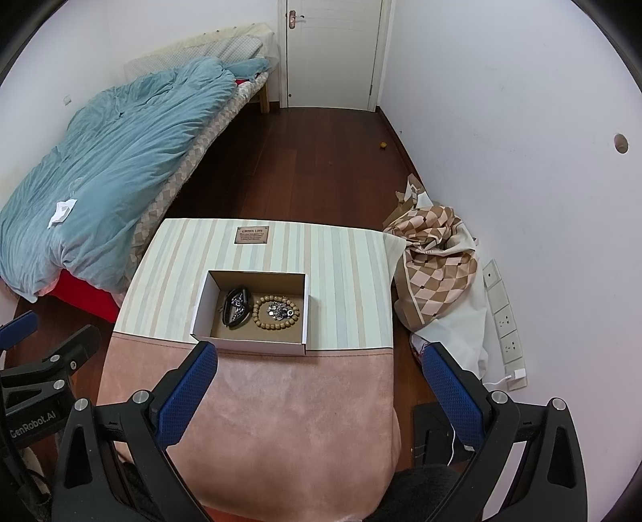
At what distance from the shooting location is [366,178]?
137.6 centimetres

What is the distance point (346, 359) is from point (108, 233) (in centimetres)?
58.6

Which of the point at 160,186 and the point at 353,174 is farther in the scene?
the point at 353,174

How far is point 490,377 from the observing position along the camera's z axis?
2.085 ft

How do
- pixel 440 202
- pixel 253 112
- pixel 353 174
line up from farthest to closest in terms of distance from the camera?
pixel 253 112 > pixel 353 174 > pixel 440 202

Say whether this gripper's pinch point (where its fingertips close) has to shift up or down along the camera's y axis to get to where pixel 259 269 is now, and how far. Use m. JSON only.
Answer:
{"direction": "up", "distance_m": 0.044}

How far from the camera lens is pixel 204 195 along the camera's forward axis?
1255 millimetres

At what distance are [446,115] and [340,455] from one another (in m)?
1.31

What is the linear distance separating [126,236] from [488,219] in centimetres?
110.7

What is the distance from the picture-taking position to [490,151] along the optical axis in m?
0.64

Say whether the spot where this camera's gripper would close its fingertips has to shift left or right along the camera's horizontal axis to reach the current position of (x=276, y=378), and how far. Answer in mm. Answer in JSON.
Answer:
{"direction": "left", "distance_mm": 71}

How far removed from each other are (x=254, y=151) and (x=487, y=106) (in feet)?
4.68

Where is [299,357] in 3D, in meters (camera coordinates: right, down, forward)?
(-0.032, 0.140, 0.396)

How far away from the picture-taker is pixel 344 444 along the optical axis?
317 millimetres

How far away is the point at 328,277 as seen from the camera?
0.48 m

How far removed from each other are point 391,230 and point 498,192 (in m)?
0.42

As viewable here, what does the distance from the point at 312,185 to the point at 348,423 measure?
1219mm

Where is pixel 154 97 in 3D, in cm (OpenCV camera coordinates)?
(-111.0, -118.1, 106.1)

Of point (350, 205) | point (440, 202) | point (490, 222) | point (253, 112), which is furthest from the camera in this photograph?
point (253, 112)

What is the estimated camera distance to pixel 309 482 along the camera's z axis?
280 mm

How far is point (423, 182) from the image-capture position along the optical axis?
126.0cm

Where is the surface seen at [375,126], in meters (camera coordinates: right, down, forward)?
(0.481, -1.262, 1.824)

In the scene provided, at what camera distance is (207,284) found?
0.39 m

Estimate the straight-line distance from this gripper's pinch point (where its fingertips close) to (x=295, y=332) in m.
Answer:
0.30

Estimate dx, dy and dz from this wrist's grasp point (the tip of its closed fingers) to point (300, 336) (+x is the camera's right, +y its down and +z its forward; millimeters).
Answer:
(-34, 71, 284)

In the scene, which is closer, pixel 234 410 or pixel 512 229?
pixel 234 410

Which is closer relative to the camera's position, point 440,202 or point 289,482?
point 289,482
